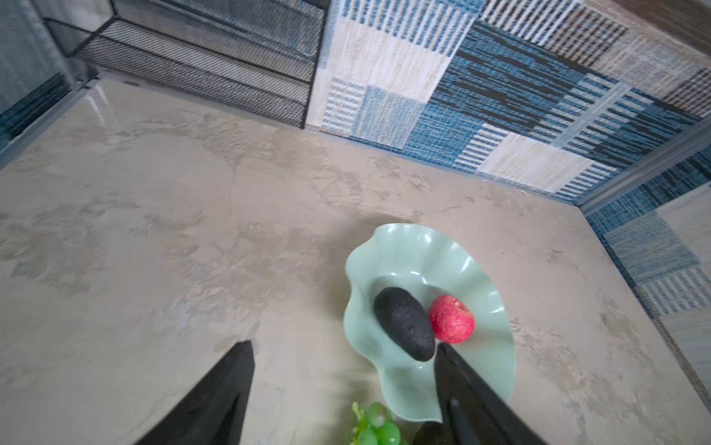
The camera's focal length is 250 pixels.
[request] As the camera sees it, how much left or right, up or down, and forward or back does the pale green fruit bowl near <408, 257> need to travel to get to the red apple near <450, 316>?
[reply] right by 1.5 in, then down by 2.4 in, then back by 2.3 in
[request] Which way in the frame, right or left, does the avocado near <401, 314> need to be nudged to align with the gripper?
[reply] left
